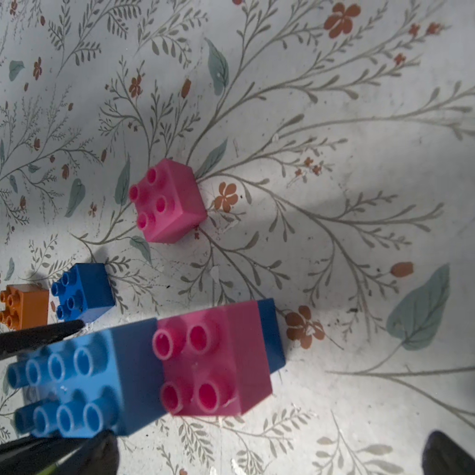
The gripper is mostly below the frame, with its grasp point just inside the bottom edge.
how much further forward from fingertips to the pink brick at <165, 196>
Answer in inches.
Roughly 3.6 inches ahead of the tips.
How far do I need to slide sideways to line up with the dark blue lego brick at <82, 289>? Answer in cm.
Estimate: 12.8 centimetres left.
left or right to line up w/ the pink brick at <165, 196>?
From what I can see, left.
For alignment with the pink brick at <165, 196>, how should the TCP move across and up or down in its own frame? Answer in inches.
It's 2.2 inches left and 1.9 inches up in the gripper's frame.
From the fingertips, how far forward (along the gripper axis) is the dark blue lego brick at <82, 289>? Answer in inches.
Approximately 4.5 inches.
